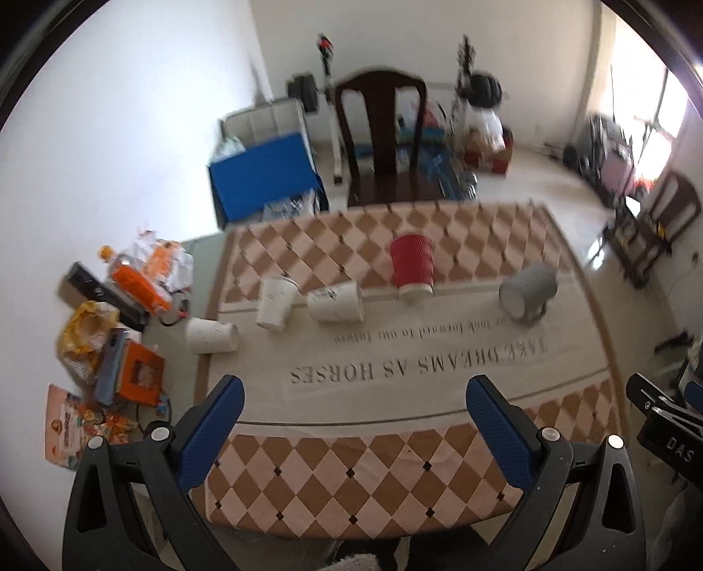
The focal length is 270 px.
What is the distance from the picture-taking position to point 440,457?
0.359 metres

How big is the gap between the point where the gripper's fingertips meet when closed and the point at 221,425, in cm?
6.8

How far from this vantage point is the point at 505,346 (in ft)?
1.443

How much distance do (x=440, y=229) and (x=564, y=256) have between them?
34.4cm

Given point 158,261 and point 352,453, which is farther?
point 158,261

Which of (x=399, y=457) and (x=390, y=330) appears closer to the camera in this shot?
(x=399, y=457)

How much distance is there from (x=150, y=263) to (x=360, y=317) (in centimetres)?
57.5

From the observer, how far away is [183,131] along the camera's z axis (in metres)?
0.720

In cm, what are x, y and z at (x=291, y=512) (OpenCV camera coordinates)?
(-10.0, 35.0, 32.9)

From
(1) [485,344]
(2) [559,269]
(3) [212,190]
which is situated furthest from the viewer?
(3) [212,190]

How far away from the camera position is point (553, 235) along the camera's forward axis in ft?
1.839

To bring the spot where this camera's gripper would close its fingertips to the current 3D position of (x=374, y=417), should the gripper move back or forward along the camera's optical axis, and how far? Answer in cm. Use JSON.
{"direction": "forward", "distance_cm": 27.6}

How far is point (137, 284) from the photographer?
0.442 metres

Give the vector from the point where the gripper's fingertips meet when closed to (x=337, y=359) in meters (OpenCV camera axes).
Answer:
(-0.027, 0.072, 0.333)

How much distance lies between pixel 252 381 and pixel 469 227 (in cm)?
57.9

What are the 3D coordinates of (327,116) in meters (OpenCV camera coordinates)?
(-0.224, -1.554, 1.930)

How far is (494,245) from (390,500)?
0.561 m

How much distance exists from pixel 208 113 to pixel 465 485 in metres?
1.501

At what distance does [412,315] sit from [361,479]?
30.3cm

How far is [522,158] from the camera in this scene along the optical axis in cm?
198.8

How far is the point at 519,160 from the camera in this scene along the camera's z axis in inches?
77.48

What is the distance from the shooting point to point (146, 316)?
54.4 centimetres

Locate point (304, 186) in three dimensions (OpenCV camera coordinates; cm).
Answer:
(-22.1, -51.0, 114.3)

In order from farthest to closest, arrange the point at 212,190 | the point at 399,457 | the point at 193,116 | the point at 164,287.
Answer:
the point at 212,190 > the point at 193,116 > the point at 164,287 > the point at 399,457

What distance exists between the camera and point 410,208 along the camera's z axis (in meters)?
0.636

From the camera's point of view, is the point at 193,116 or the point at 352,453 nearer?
the point at 352,453

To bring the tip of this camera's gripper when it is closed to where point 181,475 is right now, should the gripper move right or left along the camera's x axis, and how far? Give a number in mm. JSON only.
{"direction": "left", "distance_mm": 53}
